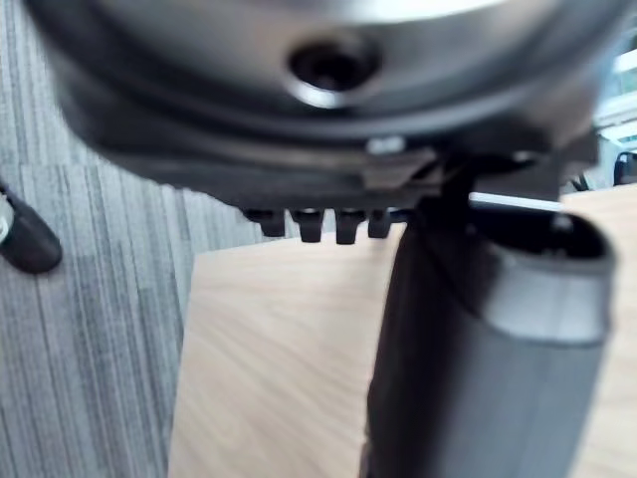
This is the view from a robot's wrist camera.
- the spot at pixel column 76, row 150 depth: 48 centimeters
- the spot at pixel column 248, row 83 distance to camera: 5 centimeters
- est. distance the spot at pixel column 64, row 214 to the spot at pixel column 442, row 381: 61 centimeters
